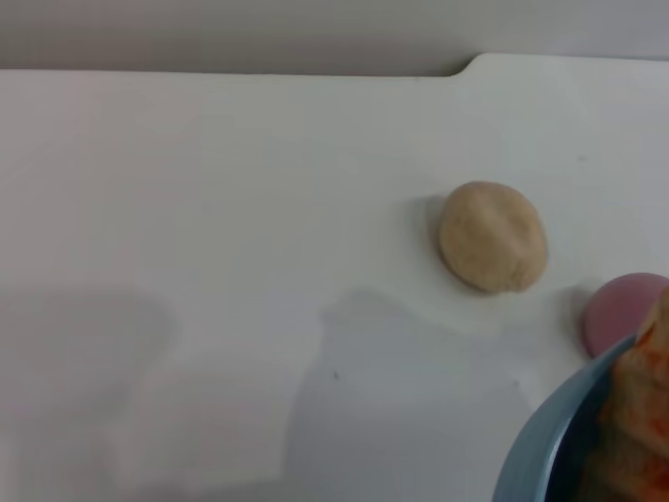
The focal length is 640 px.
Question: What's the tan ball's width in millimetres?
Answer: around 57 mm

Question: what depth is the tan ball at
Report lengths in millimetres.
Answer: around 342 mm

